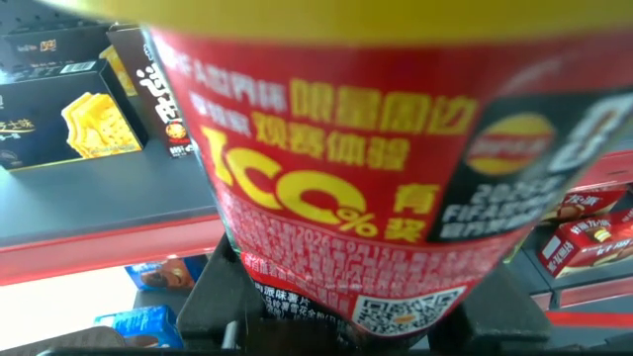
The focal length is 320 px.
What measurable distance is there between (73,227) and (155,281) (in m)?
0.436

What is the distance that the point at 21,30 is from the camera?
40.4 cm

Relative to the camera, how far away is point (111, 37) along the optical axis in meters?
0.279

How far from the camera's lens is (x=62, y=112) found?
340mm

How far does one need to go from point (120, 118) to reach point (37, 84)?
3.07 inches

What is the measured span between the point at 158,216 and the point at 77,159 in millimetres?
153

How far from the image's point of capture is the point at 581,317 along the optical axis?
2.198 ft

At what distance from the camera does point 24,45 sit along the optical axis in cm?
40.3

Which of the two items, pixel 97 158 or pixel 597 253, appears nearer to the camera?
pixel 97 158

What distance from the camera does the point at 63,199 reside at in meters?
0.337

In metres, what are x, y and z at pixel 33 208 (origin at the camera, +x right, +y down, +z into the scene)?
(-0.297, 0.028, 0.331)

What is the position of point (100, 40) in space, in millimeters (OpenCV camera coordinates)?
(-281, -184, 411)

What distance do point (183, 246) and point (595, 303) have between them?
33.18 inches

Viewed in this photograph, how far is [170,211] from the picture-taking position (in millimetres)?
319

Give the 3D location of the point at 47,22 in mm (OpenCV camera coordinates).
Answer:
(-353, -209, 415)

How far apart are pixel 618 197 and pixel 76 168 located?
95.1 cm

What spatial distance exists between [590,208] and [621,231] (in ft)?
0.240

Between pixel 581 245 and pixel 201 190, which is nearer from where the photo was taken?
pixel 201 190

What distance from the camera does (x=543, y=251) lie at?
669 millimetres

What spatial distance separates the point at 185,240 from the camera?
31.1 centimetres

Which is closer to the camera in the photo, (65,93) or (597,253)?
(65,93)
